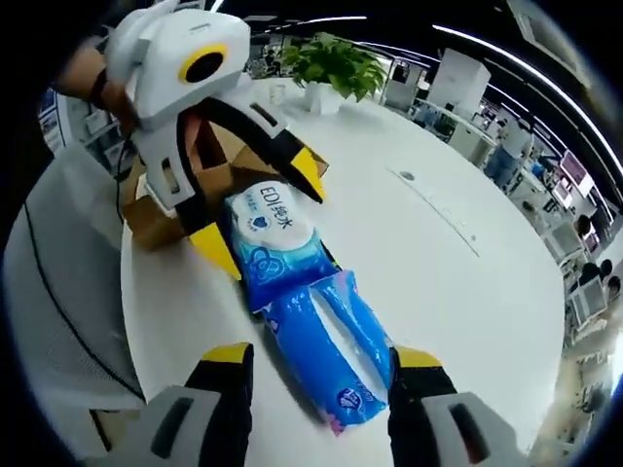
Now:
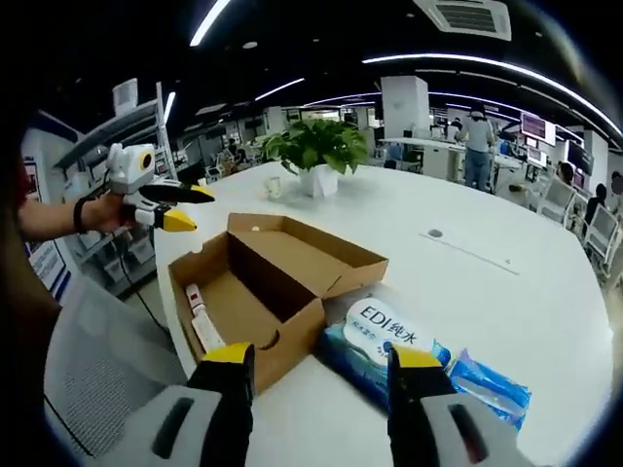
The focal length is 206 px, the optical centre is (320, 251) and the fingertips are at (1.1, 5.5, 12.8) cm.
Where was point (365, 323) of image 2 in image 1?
[257, 198]
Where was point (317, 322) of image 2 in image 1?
[222, 187]
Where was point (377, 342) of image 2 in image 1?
[252, 215]
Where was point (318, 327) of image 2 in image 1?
[222, 192]
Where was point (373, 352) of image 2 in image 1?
[243, 221]
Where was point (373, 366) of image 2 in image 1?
[237, 234]
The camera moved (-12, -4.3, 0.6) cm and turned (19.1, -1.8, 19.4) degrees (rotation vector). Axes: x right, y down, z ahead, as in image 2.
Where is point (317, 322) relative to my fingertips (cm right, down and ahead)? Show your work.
Match in image 1: (222, 187)
Lens distortion: too large to triangulate
Estimated depth ≈ 23.9 cm
Right of the camera ≈ -0.3 cm
Down from the camera ≈ 8.6 cm
From the fingertips = (right, down, depth) − fingertips = (-0.3, 8.6, 23.9) − (1.1, 5.5, 12.8) = (-1.4, 3.1, 11.1) cm
Between the fingers? no
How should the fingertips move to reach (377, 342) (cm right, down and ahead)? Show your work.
Match in image 1: (252, 215)
Lens distortion: too large to triangulate
Estimated depth ≈ 19.5 cm
Right of the camera ≈ 6.0 cm
Down from the camera ≈ 9.6 cm
From the fingertips = (right, down, depth) − fingertips = (6.0, 9.6, 19.5) − (1.1, 5.5, 12.8) = (4.9, 4.1, 6.7) cm
Between the fingers? no
